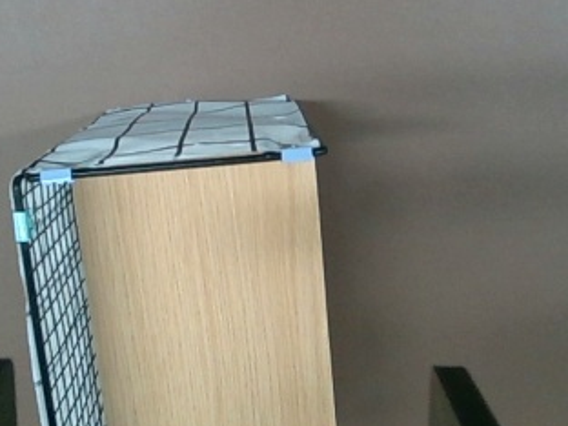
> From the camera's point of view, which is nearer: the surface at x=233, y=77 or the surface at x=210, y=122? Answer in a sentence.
Looking at the surface at x=233, y=77 and the surface at x=210, y=122, the camera sits closer to the surface at x=210, y=122.
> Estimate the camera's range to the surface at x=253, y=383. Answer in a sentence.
The camera sees the surface at x=253, y=383 at a depth of 43.4 cm.
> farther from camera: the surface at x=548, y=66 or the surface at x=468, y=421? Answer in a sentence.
Ranking the surface at x=548, y=66 and the surface at x=468, y=421 by depth, the farther comes out as the surface at x=548, y=66.
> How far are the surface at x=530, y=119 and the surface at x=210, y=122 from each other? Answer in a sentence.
A straight line from the surface at x=530, y=119 to the surface at x=210, y=122 would be 27.4 cm long.
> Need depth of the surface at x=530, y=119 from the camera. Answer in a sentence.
The estimated depth of the surface at x=530, y=119 from the camera is 58.2 cm.
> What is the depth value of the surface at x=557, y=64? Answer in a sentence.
The estimated depth of the surface at x=557, y=64 from the camera is 57.1 cm.
